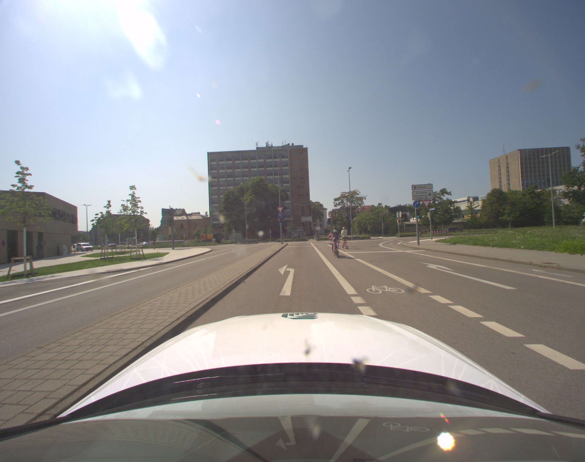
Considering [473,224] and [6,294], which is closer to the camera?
[6,294]

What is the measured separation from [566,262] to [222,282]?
12.4 m

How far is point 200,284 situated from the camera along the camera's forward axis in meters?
6.12

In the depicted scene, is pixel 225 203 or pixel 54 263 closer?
pixel 54 263

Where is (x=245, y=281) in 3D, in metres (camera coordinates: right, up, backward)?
(-1.61, -1.61, -6.90)

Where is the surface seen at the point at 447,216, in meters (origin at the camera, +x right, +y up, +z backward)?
(33.65, 2.80, -48.78)

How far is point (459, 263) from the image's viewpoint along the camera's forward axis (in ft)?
31.4

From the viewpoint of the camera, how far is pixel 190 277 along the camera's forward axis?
7.78 m

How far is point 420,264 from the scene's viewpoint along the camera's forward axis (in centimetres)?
959

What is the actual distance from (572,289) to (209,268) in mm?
11558

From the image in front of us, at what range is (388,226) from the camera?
2123 inches

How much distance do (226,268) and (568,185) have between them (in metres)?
91.6

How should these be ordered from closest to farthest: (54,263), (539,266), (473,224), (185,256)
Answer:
(539,266)
(185,256)
(54,263)
(473,224)

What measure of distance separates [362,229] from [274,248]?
141 ft

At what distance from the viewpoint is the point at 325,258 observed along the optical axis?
12.5 m

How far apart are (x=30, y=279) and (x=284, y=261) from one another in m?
11.8

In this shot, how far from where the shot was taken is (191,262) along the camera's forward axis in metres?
12.9

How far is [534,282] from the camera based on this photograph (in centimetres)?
600

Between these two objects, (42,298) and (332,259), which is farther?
(332,259)

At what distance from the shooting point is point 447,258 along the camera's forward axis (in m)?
11.5

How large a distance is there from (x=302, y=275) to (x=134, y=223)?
17.0 metres

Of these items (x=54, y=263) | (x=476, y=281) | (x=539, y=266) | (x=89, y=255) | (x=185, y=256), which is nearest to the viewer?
(x=476, y=281)

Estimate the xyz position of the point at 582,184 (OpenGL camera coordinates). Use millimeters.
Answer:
(73923, 11593, -56568)
